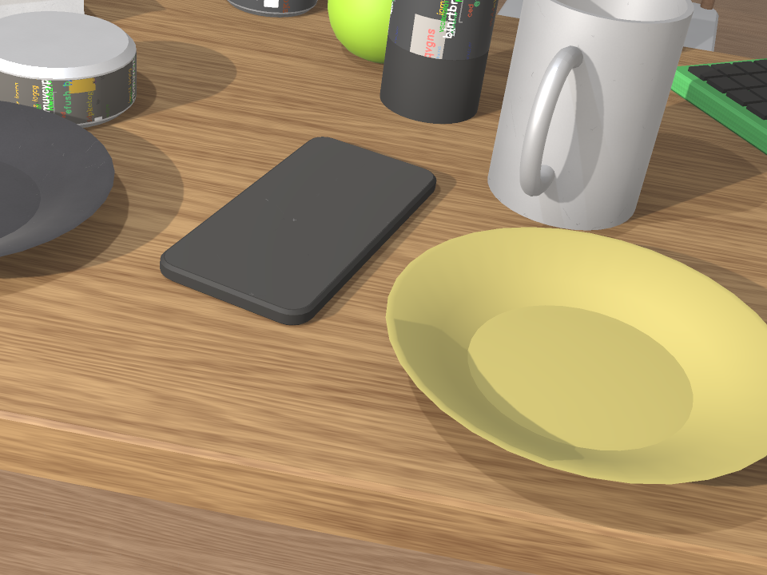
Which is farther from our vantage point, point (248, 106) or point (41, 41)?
point (248, 106)

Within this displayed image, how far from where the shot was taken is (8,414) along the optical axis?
0.397m

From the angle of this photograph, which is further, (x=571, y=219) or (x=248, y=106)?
(x=248, y=106)

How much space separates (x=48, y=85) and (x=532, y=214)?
0.255 metres

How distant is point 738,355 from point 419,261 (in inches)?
5.50

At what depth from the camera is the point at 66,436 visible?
1.301 ft

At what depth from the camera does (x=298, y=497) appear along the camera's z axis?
39.7cm

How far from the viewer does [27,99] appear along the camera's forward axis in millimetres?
561

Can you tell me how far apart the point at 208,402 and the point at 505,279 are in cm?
15.0

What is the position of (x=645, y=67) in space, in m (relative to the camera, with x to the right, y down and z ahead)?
(0.122, -0.103, 0.510)

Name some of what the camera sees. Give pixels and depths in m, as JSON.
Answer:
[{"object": "phone", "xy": [300, 230], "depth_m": 0.508}, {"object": "mug", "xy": [588, 109], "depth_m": 0.519}]

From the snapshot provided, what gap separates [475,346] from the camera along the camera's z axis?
1.500ft

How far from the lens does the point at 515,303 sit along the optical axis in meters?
0.486

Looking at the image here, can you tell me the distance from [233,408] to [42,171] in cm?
18.5

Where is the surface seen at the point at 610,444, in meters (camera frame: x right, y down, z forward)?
(0.086, 0.060, 0.417)

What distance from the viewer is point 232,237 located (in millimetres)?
496

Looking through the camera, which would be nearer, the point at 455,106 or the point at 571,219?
the point at 571,219

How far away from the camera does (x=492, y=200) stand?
1.875 feet
